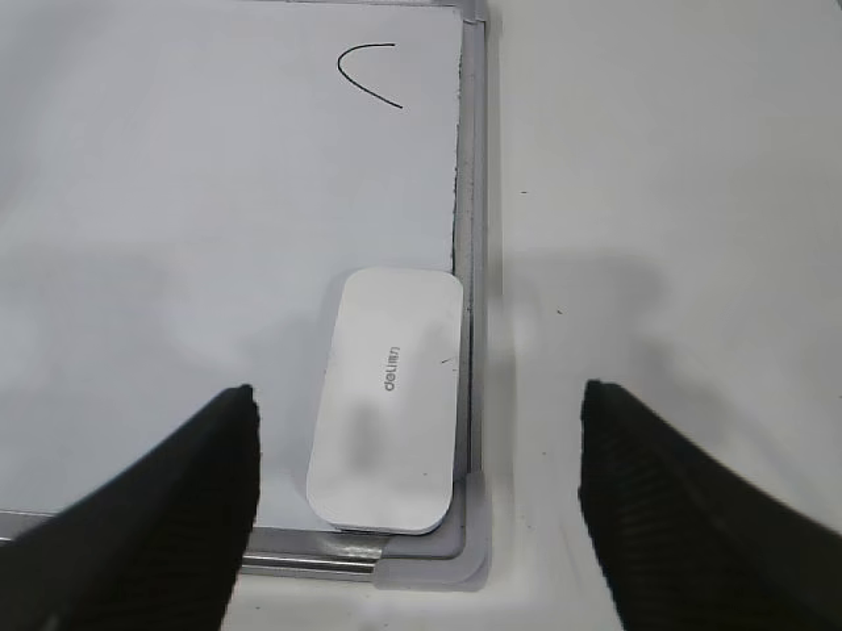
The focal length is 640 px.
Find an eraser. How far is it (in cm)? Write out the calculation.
Pixel: (388, 398)
Edge pixels: (321, 395), (456, 404)
Size in pixels = sqrt((456 - 321)^2 + (404 - 395)^2) = 135 px
Physical size ≈ 6.2 cm
Depth = focal length * physical size / size in pixels = 640 * 6.2 / 135 = 29.4 cm
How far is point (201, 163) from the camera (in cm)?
42.7
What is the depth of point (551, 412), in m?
0.330
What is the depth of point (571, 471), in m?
0.313
